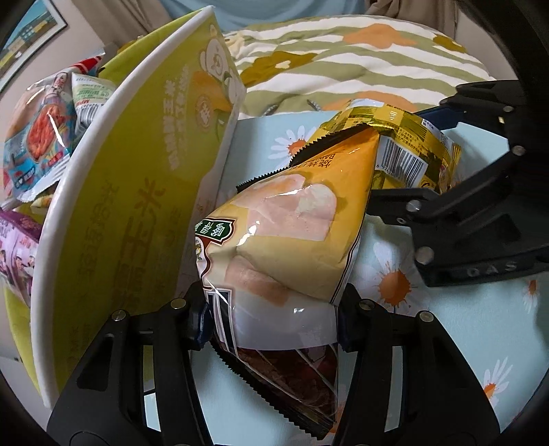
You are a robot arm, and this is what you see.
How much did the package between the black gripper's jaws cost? I can't tell, because the photo doesn't show its price.
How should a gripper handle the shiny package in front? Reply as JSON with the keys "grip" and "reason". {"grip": "gentle but steady", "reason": "the wrapper is soft and squeezing hard could crush what is inside"}
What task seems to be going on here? Moving packaged snacks with grippers
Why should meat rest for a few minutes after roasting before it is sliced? Resting helps the meat keep more of its juices when it is cut.
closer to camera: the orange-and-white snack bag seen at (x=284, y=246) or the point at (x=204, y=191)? The orange-and-white snack bag seen at (x=284, y=246).
